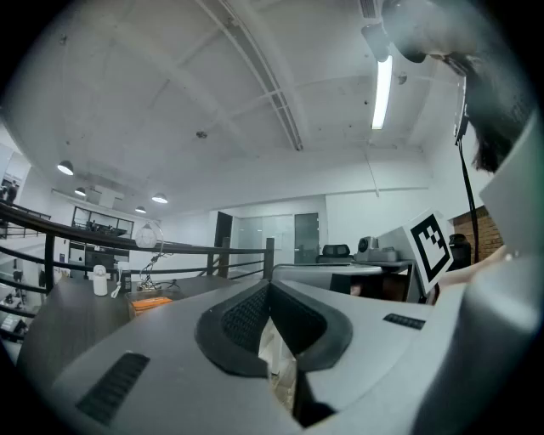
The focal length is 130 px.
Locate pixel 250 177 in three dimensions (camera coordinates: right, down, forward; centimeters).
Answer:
(-49.0, -100.7, 306.6)

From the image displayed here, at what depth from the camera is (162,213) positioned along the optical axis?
4297 mm

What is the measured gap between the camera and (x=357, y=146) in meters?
2.317

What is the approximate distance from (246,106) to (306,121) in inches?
45.51

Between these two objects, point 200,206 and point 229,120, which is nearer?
point 229,120

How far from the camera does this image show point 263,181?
114.74 inches

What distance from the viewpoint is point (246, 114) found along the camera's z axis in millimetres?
2057

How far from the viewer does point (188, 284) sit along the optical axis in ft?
2.464

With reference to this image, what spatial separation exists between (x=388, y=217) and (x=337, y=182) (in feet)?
3.812

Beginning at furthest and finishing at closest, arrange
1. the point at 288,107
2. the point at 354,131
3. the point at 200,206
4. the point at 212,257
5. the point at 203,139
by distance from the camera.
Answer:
the point at 200,206, the point at 203,139, the point at 354,131, the point at 288,107, the point at 212,257

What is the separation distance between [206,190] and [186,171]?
111.4cm

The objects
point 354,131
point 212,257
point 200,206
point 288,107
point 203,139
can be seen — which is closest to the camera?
point 212,257

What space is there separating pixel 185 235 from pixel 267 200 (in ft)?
11.611

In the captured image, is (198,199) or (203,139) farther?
(198,199)

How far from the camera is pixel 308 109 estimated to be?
1.802m

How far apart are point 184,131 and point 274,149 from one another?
220.2 cm

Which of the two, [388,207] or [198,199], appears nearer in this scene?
[388,207]

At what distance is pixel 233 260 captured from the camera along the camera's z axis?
445.8 cm

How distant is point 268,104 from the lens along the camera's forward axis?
6.064 ft

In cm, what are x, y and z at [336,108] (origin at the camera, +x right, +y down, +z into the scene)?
(115.5, -192.4, 169.5)

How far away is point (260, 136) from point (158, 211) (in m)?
5.025

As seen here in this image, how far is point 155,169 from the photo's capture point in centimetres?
318.9

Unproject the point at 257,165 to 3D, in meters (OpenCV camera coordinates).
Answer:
(-0.329, -1.326, 3.083)
